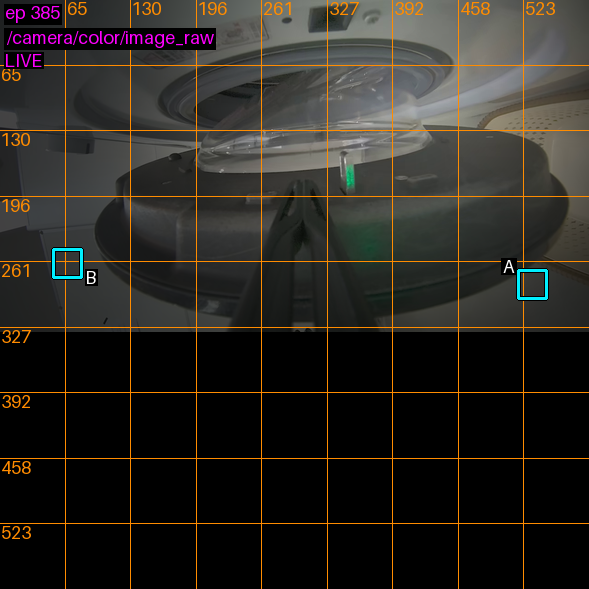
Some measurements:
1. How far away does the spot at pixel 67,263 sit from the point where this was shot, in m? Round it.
Around 0.81 m.
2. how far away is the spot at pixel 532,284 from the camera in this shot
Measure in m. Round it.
Around 0.40 m.
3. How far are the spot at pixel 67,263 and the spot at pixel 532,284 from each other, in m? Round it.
Around 1.38 m.
